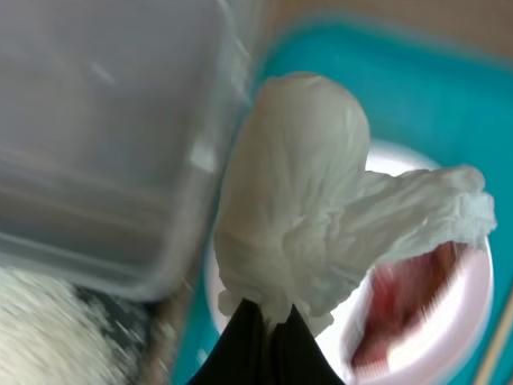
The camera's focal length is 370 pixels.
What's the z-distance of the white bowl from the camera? From where the picture was taken, the white bowl is about 25.3 centimeters away.
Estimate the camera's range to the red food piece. By my estimate, the red food piece is 24.6 centimeters from the camera.
